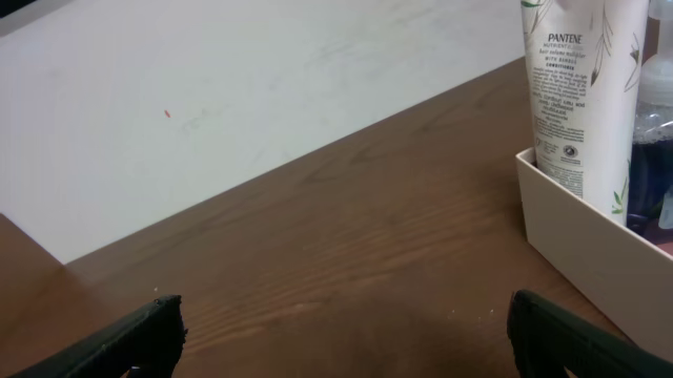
Prompt: How far is the white tube near (583, 33) beyond where the jaws currently end, along the gripper axis, in inches? Use a full sentence.
Response: The white tube near (583, 33) lies ahead of the gripper tips, along the gripper axis, by 4.3 inches.

Prompt: If you want to line up with the white tube near (583, 33), is it a left or a right move? Use a full sentence.
Response: In the photo, the white tube near (583, 33) is found to the right of the gripper.

